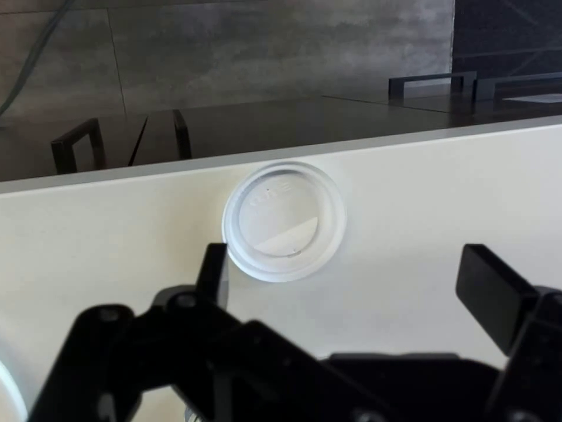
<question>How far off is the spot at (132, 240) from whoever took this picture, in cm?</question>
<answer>The depth is 30.0 centimetres.</answer>
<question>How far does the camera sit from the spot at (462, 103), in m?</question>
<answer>0.743 metres from the camera.</answer>
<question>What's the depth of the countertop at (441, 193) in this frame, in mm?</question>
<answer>354 millimetres or so.</answer>
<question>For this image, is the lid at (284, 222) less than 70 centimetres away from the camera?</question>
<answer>Yep.</answer>
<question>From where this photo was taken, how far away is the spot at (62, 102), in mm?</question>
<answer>1039 millimetres or so.</answer>
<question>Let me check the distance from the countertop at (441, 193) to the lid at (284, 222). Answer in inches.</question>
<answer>They're about 5.2 inches apart.</answer>
